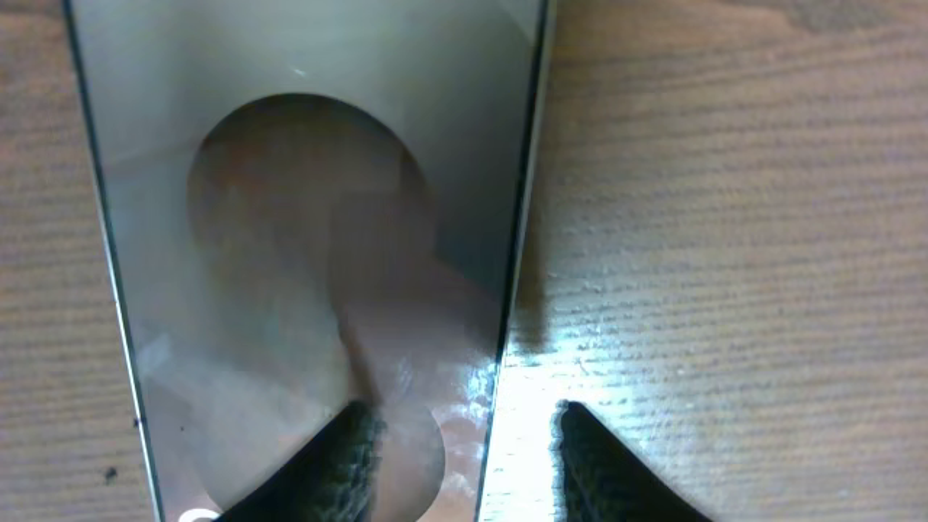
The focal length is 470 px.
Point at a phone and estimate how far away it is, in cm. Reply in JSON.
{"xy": [313, 125], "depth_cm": 8.9}
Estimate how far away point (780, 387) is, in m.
0.12
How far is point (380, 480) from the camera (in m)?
0.12
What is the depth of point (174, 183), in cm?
9.2
